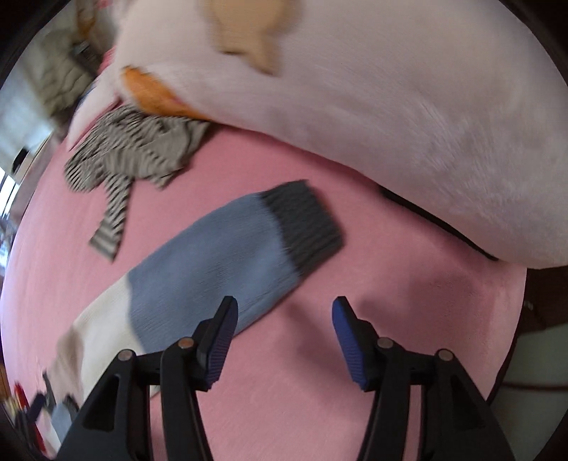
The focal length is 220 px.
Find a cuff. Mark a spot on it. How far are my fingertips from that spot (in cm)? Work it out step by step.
Where the fingertips would meet: pixel (286, 304), depth ~ 12.9 cm
Cuff: pixel (302, 220), depth ~ 17.5 cm
Forward = object depth - fingertip depth = 17.5 - 12.9 = 4.6 cm
Right of the fingertips ~ 1.3 cm
Down from the fingertips ~ -5.6 cm
Straight-line distance = sqrt(forward**2 + right**2 + down**2) = sqrt(4.6**2 + 1.3**2 + (-5.6)**2) = 7.4 cm
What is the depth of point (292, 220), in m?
0.18
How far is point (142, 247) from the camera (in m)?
0.23
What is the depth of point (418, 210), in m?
0.17
